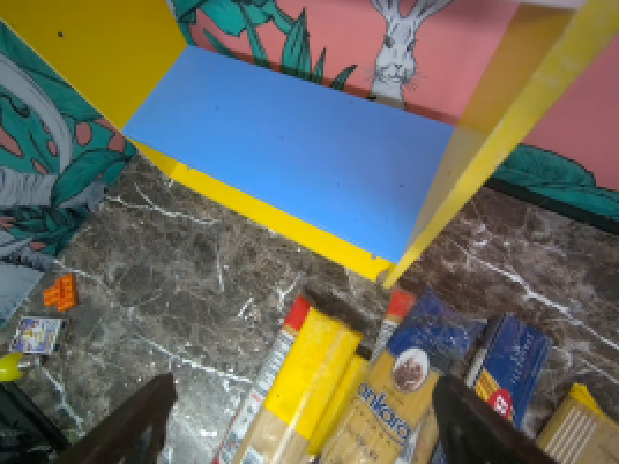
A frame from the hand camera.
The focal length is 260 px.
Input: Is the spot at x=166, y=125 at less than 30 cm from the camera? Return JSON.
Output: {"answer": false}
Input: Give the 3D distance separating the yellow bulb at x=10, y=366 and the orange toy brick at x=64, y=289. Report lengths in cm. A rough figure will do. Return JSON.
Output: {"answer_cm": 14}
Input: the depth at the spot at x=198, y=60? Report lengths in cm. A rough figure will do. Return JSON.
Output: {"answer_cm": 48}
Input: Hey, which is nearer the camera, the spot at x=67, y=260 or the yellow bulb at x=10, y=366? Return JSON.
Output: {"answer": "yellow bulb at x=10, y=366"}
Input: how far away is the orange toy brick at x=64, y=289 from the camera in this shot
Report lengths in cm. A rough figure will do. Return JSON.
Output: {"answer_cm": 50}
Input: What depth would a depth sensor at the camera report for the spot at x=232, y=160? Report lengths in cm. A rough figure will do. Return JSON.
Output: {"answer_cm": 39}
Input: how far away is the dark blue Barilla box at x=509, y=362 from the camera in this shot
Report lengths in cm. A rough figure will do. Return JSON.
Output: {"answer_cm": 35}
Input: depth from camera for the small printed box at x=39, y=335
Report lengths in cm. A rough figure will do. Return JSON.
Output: {"answer_cm": 46}
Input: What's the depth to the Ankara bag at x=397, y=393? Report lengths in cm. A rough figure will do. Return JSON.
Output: {"answer_cm": 32}
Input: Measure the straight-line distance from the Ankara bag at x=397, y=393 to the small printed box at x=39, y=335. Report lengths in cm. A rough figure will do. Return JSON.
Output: {"answer_cm": 63}
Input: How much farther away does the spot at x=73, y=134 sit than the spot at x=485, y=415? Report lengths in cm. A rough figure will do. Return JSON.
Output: {"answer_cm": 47}
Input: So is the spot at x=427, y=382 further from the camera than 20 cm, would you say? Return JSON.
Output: {"answer": true}
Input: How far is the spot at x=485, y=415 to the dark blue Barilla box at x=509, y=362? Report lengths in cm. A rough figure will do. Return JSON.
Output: {"answer_cm": 38}
